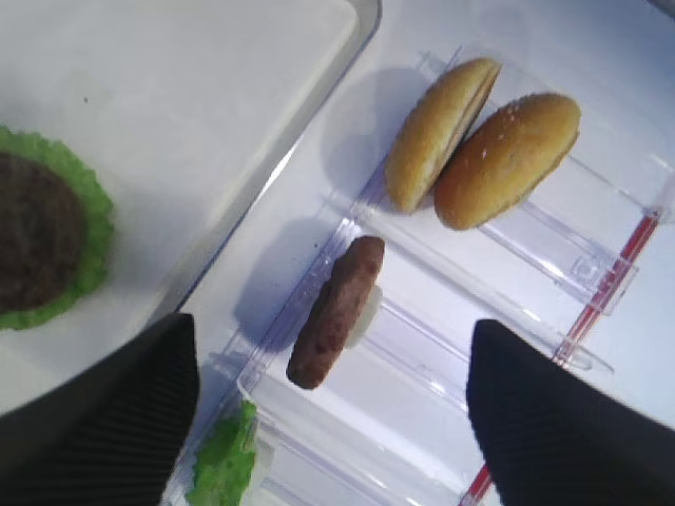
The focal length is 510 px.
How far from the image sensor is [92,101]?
0.325m

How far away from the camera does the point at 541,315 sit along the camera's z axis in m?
0.341

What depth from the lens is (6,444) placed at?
0.210 ft

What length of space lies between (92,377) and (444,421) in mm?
290

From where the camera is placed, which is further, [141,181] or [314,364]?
[141,181]

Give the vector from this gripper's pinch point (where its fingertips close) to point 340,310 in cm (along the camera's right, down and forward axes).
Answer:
(0.0, 0.9, 11.8)

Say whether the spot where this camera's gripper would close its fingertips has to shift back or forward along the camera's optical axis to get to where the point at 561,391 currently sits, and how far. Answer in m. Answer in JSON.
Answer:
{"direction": "back", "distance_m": 0.036}

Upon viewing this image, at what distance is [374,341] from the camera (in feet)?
1.098

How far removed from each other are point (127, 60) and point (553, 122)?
10.07 inches

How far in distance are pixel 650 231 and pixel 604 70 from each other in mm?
112

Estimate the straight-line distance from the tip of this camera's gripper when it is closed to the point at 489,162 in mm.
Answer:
163

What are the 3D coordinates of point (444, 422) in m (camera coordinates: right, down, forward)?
(0.067, 0.120, 0.335)

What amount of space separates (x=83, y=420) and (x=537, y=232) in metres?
0.319

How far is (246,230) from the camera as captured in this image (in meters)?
0.332

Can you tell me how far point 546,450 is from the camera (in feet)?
0.281

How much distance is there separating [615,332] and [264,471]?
0.806 feet

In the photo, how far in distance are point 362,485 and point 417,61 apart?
0.276 metres

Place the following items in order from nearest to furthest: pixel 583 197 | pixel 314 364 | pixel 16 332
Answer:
pixel 314 364
pixel 16 332
pixel 583 197

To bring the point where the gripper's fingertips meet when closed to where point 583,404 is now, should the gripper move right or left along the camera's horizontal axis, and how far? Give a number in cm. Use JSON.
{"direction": "right", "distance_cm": 3.9}

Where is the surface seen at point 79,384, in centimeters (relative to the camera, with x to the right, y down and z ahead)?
(-4.1, 2.3, 8.2)

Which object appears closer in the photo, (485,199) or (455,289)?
(485,199)

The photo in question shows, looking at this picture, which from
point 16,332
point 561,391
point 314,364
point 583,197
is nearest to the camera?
point 561,391

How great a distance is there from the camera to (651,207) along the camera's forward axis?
0.347m

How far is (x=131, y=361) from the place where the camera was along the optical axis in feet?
0.297

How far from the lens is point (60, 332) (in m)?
0.320

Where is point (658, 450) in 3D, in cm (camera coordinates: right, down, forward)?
(4.1, 2.8, 6.7)

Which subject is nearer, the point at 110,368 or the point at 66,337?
the point at 110,368
